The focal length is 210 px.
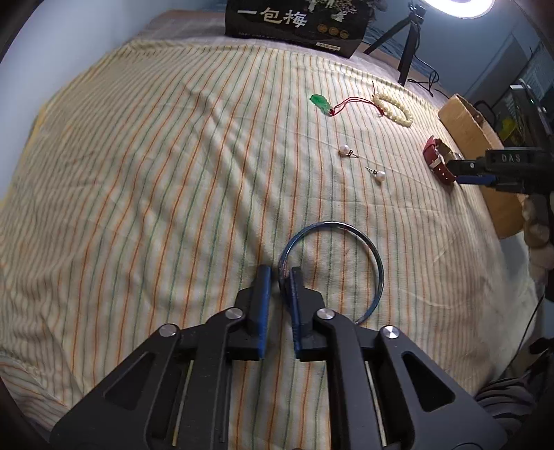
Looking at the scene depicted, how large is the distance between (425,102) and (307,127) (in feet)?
1.016

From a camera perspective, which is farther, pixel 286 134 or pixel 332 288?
pixel 286 134

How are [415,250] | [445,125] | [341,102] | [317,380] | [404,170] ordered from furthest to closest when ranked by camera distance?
[445,125]
[341,102]
[404,170]
[415,250]
[317,380]

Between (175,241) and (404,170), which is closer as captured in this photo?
(175,241)

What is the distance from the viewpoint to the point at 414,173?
0.591 ft

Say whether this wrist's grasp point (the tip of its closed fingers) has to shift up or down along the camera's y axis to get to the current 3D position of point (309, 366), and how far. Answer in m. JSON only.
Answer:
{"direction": "down", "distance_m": 0.048}

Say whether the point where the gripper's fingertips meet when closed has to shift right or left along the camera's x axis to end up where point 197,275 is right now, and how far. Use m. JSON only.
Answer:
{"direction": "left", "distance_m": 0.042}

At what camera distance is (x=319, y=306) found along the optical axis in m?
0.084

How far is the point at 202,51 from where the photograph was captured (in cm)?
19.8

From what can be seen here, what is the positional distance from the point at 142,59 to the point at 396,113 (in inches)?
13.51

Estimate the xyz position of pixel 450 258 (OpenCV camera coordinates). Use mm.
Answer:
(162, 38, 149)

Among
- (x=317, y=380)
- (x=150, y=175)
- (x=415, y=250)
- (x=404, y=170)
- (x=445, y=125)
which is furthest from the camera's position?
(x=445, y=125)

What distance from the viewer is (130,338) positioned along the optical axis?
81mm

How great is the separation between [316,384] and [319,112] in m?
0.217

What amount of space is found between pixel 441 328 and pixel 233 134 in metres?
0.230

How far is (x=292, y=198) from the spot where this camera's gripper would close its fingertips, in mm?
49

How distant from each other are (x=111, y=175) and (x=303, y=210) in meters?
0.136

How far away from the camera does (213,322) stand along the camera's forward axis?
70 mm

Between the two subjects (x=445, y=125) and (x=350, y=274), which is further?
(x=445, y=125)

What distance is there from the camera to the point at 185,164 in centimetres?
12.9

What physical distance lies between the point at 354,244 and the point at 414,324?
80 millimetres

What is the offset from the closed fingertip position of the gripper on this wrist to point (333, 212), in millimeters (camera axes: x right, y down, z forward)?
(38, -39, 9)

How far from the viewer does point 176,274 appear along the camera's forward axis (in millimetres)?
103

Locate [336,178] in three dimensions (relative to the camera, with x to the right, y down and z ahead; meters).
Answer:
(0.044, -0.029, 0.152)

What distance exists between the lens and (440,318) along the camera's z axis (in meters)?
0.123

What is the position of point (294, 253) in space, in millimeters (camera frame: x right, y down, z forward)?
(10, 20, 123)

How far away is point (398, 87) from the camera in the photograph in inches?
10.48
